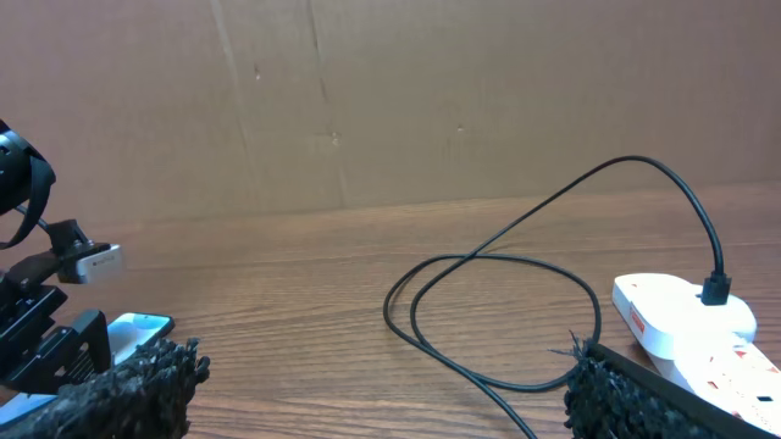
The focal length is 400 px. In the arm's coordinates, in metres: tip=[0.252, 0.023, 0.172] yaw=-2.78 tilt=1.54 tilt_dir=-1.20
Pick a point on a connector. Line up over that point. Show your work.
Connector: at (716, 284)
Spot straight below the gripper: below the image
Gap right in the image ≈ 0.224 m
Gap up in the image ≈ 0.165 m
Image right, in the arm's axes = (cos(yaw), sin(yaw)) = (cos(-2.78), sin(-2.78)) = (-0.935, -0.354)
Image up, in the arm's axes = (-sin(yaw), cos(yaw)) = (0.354, -0.935)
Move = gap right × image right + gap up × image up = 0.224 × (-0.935, -0.354) + 0.165 × (0.354, -0.935) = (-0.151, -0.234) m
Target = tip + move = (0.252, 0.023) + (-0.151, -0.234) = (0.101, -0.211) m
Length of the move = √((-0.151)² + (-0.234)²) = 0.278 m
Lined up before the move (within 0.02 m)? 0.278 ≥ 0.02, so no
